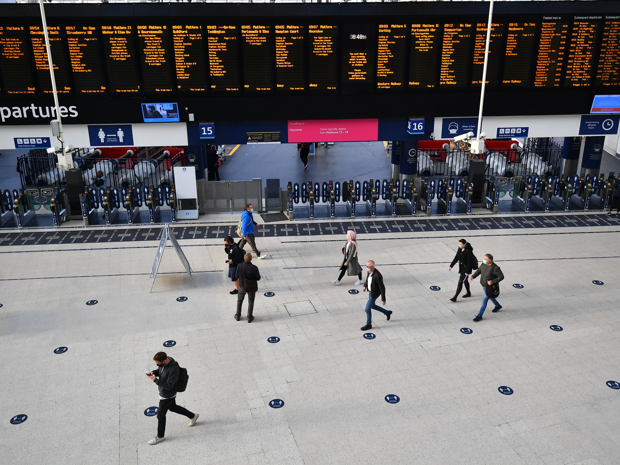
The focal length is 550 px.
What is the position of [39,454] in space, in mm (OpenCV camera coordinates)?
(-3675, 3015, 7446)

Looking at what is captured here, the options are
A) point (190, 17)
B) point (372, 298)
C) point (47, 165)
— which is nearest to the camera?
point (372, 298)

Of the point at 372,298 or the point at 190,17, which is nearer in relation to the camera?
the point at 372,298

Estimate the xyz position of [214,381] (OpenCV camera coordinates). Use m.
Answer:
(-1.56, 2.45, 8.98)

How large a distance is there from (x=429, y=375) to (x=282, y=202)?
31.3 feet

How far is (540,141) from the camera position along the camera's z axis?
2519 cm

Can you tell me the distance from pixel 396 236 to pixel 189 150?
7.43 m

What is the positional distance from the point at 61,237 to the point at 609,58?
54.0ft

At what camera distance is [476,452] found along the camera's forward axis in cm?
741

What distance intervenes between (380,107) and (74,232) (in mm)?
9633

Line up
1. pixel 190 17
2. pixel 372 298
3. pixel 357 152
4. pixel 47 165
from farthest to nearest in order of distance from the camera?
pixel 357 152, pixel 47 165, pixel 190 17, pixel 372 298

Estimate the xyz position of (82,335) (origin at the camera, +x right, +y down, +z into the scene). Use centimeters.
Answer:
(-432, 195, 1040)

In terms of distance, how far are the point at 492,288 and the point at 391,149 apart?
12837 millimetres

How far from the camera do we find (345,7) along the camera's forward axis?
48.4ft

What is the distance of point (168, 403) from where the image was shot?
747 cm

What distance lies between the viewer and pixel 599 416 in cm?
808

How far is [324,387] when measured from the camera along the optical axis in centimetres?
883

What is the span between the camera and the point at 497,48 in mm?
15330

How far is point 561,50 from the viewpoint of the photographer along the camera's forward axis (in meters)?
15.5

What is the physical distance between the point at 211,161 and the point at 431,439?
15372mm

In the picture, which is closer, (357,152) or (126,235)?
(126,235)

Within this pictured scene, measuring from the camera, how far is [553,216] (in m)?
17.3

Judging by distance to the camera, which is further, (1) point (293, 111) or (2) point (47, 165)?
(2) point (47, 165)
